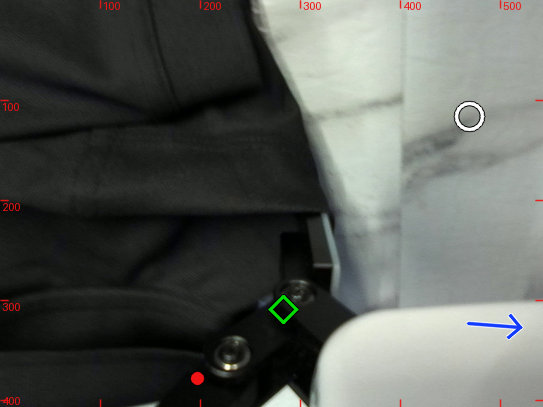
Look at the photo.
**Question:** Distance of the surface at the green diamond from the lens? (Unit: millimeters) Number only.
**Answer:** 101

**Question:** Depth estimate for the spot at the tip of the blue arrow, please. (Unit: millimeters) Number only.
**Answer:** 77

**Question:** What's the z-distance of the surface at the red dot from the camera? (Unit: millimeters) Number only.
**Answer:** 93

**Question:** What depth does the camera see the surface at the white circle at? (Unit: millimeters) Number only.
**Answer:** 200

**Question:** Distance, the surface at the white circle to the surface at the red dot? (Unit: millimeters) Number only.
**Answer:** 168

